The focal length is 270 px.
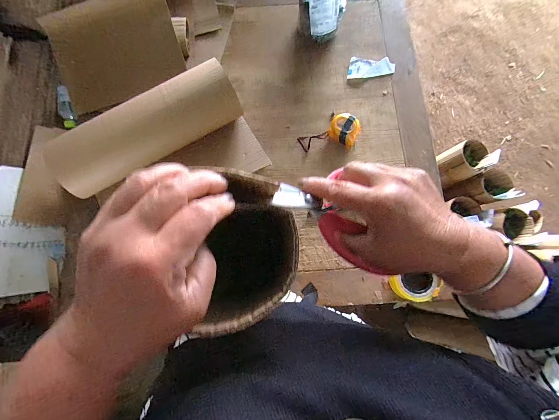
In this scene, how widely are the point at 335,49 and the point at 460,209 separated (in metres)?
0.70

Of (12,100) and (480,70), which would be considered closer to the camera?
(12,100)

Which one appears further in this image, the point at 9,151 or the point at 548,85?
the point at 548,85

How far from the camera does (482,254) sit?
0.23 m

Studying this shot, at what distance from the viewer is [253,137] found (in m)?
0.74

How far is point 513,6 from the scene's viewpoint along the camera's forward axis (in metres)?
1.42

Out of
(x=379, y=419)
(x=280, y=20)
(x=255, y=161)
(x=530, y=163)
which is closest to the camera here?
(x=379, y=419)

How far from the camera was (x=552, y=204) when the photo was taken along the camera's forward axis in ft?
4.59

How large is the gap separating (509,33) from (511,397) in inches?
77.05

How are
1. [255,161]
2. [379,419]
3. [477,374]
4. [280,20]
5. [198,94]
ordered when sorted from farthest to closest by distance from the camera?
1. [280,20]
2. [255,161]
3. [198,94]
4. [477,374]
5. [379,419]

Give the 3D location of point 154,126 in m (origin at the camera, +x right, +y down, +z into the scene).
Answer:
(-0.301, -0.202, 0.655)

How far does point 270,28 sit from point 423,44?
1067 millimetres

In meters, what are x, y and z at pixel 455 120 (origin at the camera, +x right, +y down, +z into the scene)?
(0.939, -0.474, 1.448)

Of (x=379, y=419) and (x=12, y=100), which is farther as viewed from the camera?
(x=12, y=100)

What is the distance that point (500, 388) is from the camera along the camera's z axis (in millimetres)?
190

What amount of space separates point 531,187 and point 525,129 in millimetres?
309

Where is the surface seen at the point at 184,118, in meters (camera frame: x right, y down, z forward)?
(-0.231, -0.222, 0.663)

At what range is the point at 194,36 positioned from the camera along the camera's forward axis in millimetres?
795

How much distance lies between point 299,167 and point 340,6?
0.43 m

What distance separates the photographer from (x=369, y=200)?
9.17 inches

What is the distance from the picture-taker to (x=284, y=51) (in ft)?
2.62

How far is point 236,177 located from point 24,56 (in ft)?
2.92

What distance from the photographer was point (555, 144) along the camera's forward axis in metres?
1.42
